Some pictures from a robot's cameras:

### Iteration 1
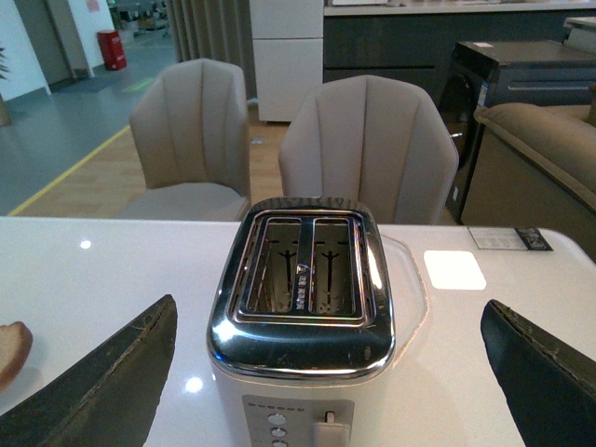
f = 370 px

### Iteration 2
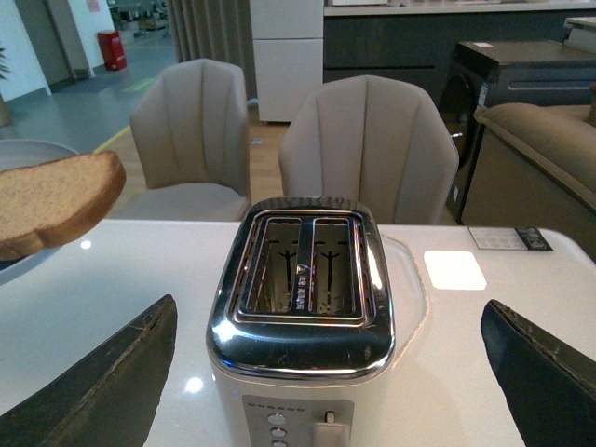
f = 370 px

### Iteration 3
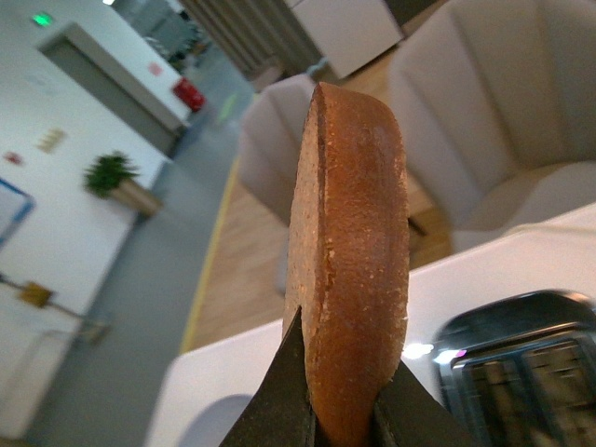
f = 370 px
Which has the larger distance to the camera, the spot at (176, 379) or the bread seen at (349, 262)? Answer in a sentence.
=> It's the spot at (176, 379).
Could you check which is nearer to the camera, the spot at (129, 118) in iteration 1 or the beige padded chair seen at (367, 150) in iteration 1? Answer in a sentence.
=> I'd say the beige padded chair seen at (367, 150) in iteration 1.
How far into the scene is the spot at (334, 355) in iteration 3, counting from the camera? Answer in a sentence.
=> The spot at (334, 355) in iteration 3 sits about 6.5 centimetres away.
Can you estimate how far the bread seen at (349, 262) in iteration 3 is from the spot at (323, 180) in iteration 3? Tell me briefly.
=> Around 1.6 centimetres.
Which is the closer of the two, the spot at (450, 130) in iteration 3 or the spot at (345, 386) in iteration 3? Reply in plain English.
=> The spot at (345, 386) in iteration 3, by the look of it.
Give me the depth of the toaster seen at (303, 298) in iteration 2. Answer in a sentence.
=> The depth is 32.1 centimetres.
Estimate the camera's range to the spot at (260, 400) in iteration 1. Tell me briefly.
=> Depth: 28.3 centimetres.
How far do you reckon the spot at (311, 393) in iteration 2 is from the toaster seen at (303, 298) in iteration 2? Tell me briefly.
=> approx 7.9 centimetres
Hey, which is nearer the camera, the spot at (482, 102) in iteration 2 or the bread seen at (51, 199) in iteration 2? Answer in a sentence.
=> The bread seen at (51, 199) in iteration 2 is closer.
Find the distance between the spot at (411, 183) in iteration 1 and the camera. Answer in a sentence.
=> The depth is 110.6 centimetres.
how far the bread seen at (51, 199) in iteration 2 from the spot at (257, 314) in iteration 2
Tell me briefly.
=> roughly 17.5 centimetres
